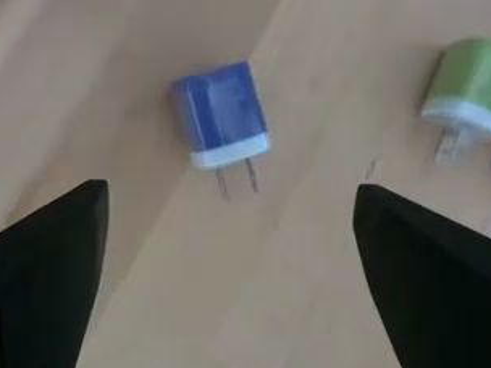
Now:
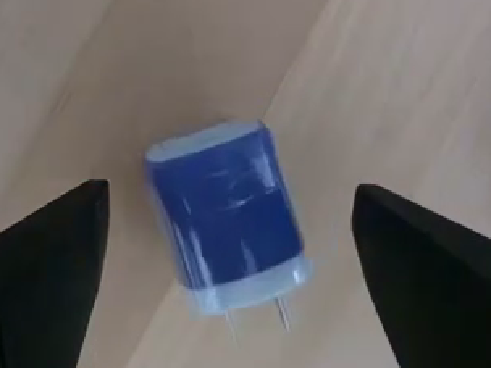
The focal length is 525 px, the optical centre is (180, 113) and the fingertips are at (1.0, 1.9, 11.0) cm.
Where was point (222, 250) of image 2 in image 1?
[216, 129]
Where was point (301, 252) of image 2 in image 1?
[265, 132]
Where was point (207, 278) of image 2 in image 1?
[204, 145]
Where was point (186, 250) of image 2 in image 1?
[194, 130]
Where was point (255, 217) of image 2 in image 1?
[237, 110]
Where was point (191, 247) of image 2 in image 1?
[198, 128]
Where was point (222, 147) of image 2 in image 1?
[218, 71]
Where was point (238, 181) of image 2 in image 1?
[228, 89]
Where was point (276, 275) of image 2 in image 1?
[249, 144]
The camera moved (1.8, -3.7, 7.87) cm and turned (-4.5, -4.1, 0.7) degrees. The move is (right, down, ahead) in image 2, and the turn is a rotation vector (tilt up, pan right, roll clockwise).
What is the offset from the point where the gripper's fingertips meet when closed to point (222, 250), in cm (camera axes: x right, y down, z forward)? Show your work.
Same point in image 1: (216, 129)
Lens distortion: small
Without the rotation = (216, 129) rotated by (4.5, 4.1, -0.7) degrees = (254, 87)
Parallax in y = 87 − 250 = -163 px
Pixels from centre = 87 − 113 = -26 px
Depth = (focal length × move down − pixels from centre × move ahead) ÷ parallax = (525 × (-3.7) − (-26) × 7.87) ÷ (-163) = (-1942.5 − (-204.62)) ÷ (-163) = -1737.88 ÷ (-163) = 10.7 cm
Right of the camera = (x − centre x) × depth ÷ focal length = (222 − 180) × 10.7 ÷ 525 = 0.9 cm
Down from the camera = (y − centre y) × depth ÷ focal length = (250 − 113) × 10.7 ÷ 525 = 2.8 cm
From the fingertips = (right, down, depth) − fingertips = (0.9, 2.8, 10.7) − (1.0, 1.9, 11.0) = (-0.1, 0.9, -0.3) cm
Is that point where the fingertips would close? yes
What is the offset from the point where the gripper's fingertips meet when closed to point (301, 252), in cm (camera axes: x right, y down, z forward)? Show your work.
Same point in image 1: (265, 132)
Lens distortion: small
Without the rotation = (265, 132) rotated by (4.5, 4.1, -0.7) degrees = (304, 89)
Parallax in y = 89 − 252 = -163 px
Pixels from centre = 89 − 113 = -24 px
Depth = (focal length × move down − pixels from centre × move ahead) ÷ parallax = (525 × (-3.7) − (-24) × 7.87) ÷ (-163) = (-1942.5 − (-188.88)) ÷ (-163) = -1753.62 ÷ (-163) = 10.8 cm
Right of the camera = (x − centre x) × depth ÷ focal length = (301 − 180) × 10.8 ÷ 525 = 2.5 cm
Down from the camera = (y − centre y) × depth ÷ focal length = (252 − 113) × 10.8 ÷ 525 = 2.9 cm
From the fingertips = (right, down, depth) − fingertips = (2.5, 2.9, 10.8) − (1.0, 1.9, 11.0) = (1.5, 1.0, -0.2) cm
Is that point where the fingertips would close? yes
